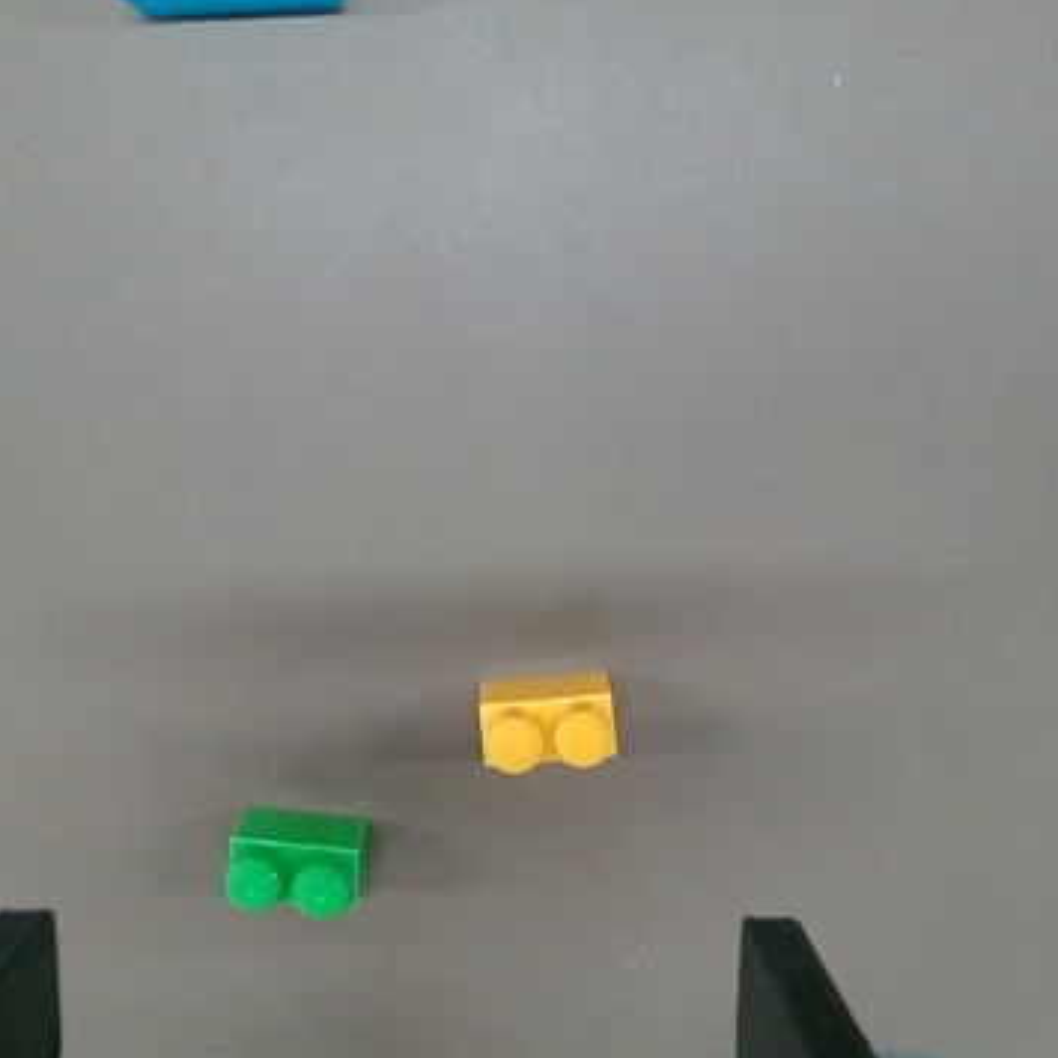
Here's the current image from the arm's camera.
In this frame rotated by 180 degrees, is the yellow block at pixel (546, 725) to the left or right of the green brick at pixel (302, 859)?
left
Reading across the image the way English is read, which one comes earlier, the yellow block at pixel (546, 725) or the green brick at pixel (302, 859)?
the green brick
